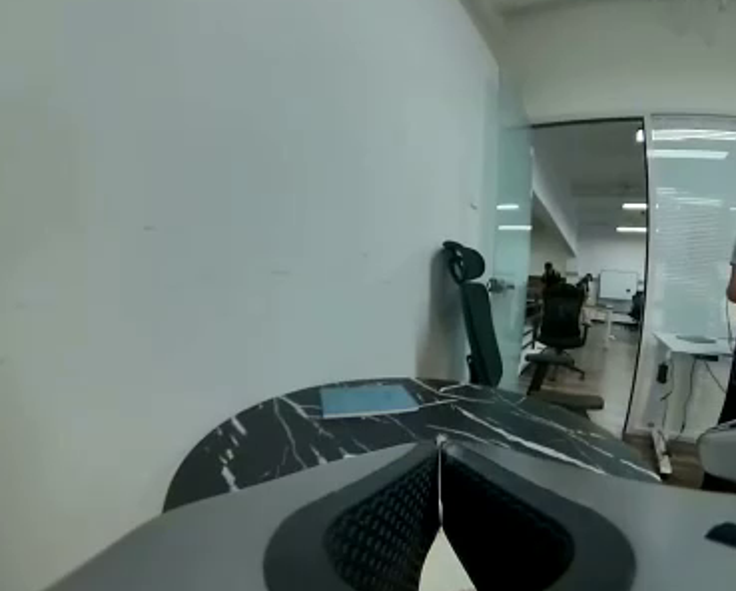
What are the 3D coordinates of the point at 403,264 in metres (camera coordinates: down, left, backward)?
(-0.110, -0.125, -1.055)

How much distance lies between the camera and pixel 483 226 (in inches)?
61.35

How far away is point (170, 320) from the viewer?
0.532 metres

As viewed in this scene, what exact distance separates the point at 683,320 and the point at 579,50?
230.0 cm

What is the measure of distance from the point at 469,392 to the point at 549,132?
2.788m

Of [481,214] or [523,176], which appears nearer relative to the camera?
[481,214]

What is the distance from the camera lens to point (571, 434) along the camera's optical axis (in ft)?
1.590

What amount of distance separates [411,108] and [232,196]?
76.3 cm

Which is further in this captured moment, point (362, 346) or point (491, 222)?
point (491, 222)

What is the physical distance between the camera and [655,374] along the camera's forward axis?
4.282ft

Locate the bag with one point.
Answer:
(441, 574)

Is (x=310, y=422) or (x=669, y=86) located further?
(x=669, y=86)

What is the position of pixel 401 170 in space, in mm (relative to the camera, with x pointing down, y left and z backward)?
(-437, -107, -995)

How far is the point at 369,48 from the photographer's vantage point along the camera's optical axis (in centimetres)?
80.9

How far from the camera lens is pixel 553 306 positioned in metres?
3.210

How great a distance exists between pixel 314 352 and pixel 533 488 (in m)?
0.761

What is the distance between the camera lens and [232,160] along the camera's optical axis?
23.18 inches

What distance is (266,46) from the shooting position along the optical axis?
1.908 ft
